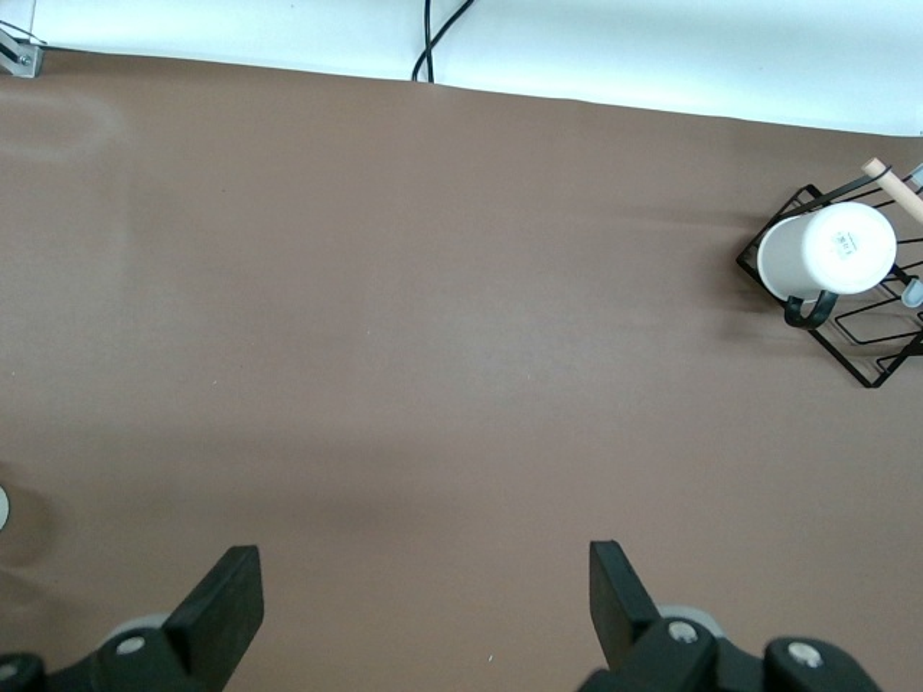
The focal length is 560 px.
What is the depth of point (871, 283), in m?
0.513
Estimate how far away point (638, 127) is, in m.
0.667
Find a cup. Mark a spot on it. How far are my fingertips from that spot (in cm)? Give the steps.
Where the fingertips would meet: pixel (428, 551), depth ≈ 16.4 cm
Cup: pixel (822, 255), depth ≈ 51.7 cm
Ahead = object depth - fingertip depth = 51.7 - 16.4 = 35.3 cm
Right of the fingertips ≈ 34.5 cm
Down from the fingertips ≈ -14.6 cm
Straight-line distance = √(ahead² + right² + down²) = √(35.3² + 34.5² + (-14.6)²) = 51.5 cm
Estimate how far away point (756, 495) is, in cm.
65.1
